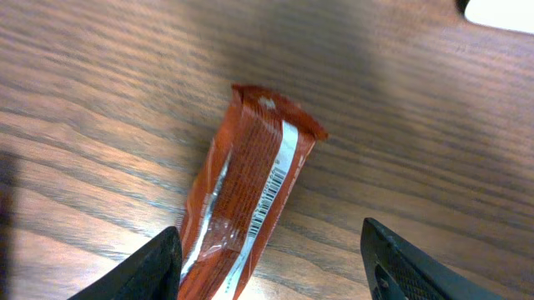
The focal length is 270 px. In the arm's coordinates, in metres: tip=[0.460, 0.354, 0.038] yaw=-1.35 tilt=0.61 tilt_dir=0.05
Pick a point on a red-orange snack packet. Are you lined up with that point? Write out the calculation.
Red-orange snack packet: at (265, 137)
Spot straight below the gripper: (254, 233)
Offset right in the picture ≈ 0.001 m
Offset up in the picture ≈ 0.042 m
Picture right, in the arm's axes = (cos(yaw), sin(yaw)) = (cos(-1.35), sin(-1.35)) = (0.219, -0.976)
Picture up, in the arm's axes = (-sin(yaw), cos(yaw)) = (0.976, 0.219)
Move = offset right × picture right + offset up × picture up = 0.001 × (0.219, -0.976) + 0.042 × (0.976, 0.219) = (0.041, 0.008) m
Goal = tip + move = (0.460, 0.354) + (0.041, 0.008) = (0.501, 0.362) m
Distance to move = √(0.041² + 0.008²) = 0.042 m
Lined up (within 0.02 m)? 0.042 ≥ 0.02, so no
